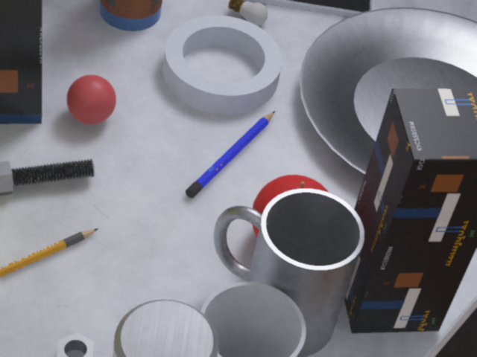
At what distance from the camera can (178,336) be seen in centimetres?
72.3

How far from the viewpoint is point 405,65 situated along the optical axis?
110.3 centimetres

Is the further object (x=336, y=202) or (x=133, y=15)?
(x=133, y=15)

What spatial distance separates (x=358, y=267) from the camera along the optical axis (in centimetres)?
87.1

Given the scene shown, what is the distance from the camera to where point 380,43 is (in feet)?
3.643

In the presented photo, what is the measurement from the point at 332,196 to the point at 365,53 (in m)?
0.302

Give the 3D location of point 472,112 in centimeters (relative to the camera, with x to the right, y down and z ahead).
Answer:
(15.8, -4.5, 78.0)

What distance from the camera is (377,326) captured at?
2.908ft

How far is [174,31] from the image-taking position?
1062 millimetres

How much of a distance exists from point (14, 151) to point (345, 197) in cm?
28.3

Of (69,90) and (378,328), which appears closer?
(378,328)

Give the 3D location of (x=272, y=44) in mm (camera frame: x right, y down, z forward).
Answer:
(31, -125, 1068)

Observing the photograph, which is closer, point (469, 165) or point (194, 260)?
point (469, 165)

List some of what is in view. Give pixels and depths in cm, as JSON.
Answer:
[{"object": "bulb", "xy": [250, 10], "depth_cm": 110.5}, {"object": "mug", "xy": [303, 240], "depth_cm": 87.5}]

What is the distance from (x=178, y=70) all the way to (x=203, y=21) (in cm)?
7.2

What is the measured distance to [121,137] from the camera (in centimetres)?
99.8

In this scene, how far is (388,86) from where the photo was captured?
1.079 metres

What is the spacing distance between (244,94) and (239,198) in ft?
0.342
